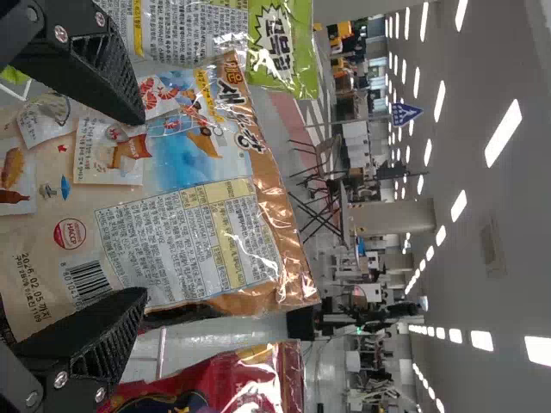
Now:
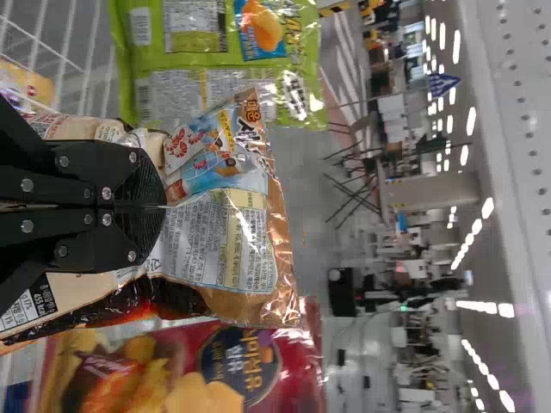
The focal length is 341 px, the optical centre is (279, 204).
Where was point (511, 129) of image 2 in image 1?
out of view
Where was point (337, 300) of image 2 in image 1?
[295, 323]
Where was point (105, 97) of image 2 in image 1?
hidden
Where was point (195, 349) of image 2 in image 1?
out of view
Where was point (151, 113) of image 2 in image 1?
hidden
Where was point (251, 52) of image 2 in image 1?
out of view
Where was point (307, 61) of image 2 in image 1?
[297, 3]
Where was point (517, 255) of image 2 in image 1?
out of view
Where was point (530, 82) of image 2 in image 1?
out of view
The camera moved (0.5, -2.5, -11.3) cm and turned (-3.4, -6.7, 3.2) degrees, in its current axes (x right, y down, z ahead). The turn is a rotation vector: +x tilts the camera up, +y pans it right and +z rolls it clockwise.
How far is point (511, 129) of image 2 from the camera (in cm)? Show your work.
In image 1: out of view, so can't triangulate
Depth ≈ 27.8 cm
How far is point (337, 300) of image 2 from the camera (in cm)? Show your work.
In image 1: (295, 323)
Lens distortion: small
Without the rotation = (295, 323) rotated by (3.4, 6.7, -3.2) degrees = (341, 300)
Disparity in x = 341 − 337 = 4 px, too small to triangulate
Depth ≈ 384.8 cm
